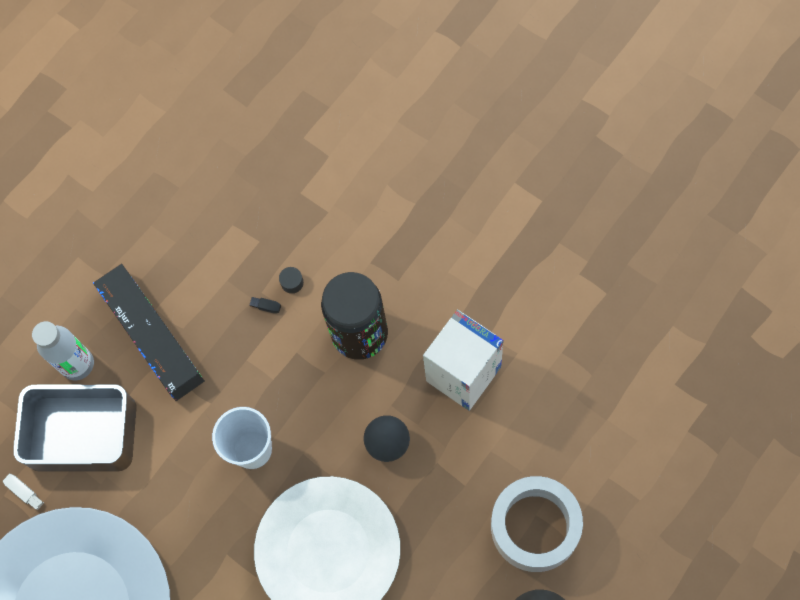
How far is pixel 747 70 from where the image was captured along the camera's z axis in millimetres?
1719

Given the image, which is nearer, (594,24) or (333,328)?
(333,328)

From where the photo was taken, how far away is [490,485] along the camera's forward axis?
1.556 m

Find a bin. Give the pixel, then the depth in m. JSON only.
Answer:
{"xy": [75, 428], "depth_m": 1.604}

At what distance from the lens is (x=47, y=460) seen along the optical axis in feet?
5.061

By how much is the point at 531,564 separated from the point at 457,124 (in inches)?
23.60

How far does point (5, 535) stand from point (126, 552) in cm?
15.1

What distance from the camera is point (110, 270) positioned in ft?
5.491

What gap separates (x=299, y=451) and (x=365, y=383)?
11.9 cm

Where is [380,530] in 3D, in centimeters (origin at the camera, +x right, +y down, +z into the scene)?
(-2.4, 27.8, 153.4)

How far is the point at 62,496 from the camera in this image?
1.580 m

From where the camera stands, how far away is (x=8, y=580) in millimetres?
1540

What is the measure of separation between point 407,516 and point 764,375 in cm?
47.7

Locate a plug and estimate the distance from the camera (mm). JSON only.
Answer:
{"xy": [22, 491], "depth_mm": 1572}

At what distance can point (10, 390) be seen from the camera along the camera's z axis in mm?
1627

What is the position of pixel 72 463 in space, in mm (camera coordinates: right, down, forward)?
(-397, 198, 1541)

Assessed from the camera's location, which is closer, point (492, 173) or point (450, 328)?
point (450, 328)

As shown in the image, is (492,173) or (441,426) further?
(492,173)

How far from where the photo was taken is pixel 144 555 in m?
1.536
